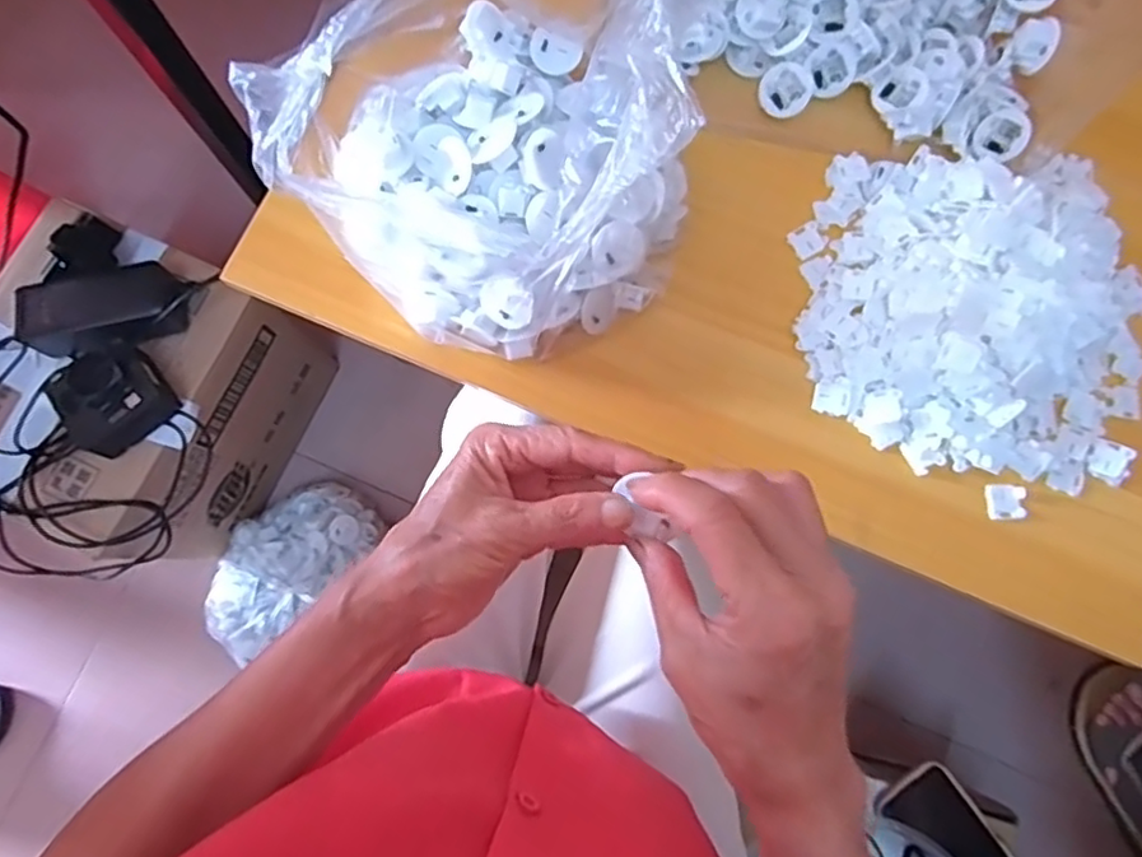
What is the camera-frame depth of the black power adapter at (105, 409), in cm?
63.1
